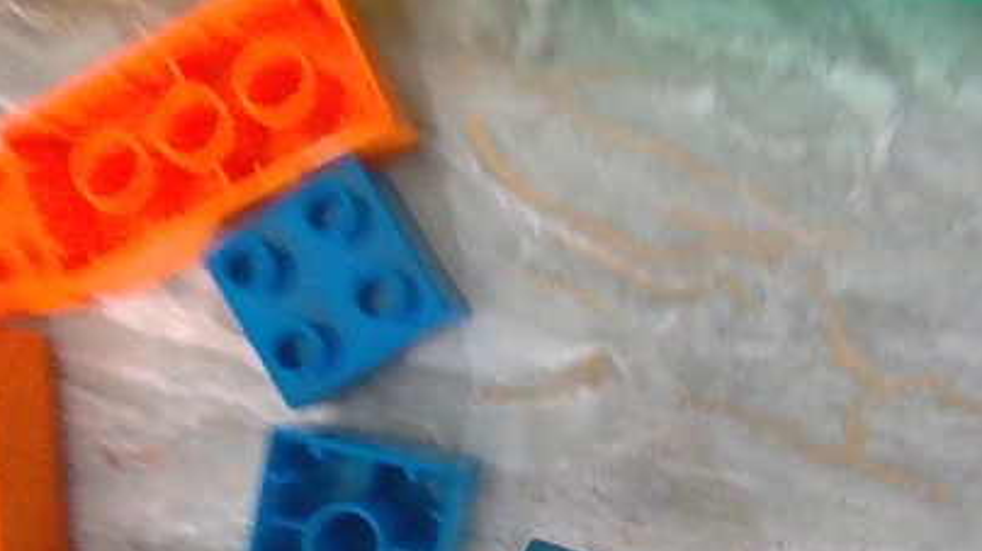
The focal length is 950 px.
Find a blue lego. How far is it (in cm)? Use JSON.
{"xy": [331, 282], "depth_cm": 15.5}
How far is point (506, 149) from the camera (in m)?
0.172
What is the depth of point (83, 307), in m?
0.182
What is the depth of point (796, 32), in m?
0.166
